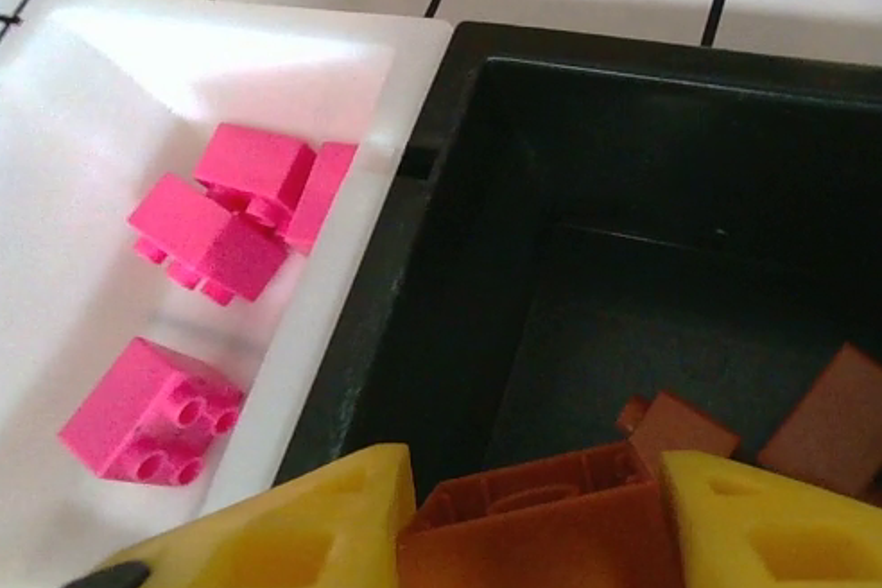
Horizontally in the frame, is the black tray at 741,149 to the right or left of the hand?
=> right
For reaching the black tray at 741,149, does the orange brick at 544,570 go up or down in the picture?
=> up
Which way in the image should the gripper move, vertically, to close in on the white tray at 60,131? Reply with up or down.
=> up
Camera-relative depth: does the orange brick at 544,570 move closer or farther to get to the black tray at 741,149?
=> farther
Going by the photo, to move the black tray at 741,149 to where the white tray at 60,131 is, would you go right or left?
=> left
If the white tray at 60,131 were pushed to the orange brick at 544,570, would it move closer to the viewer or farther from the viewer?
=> closer
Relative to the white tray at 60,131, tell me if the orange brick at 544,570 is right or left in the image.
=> right
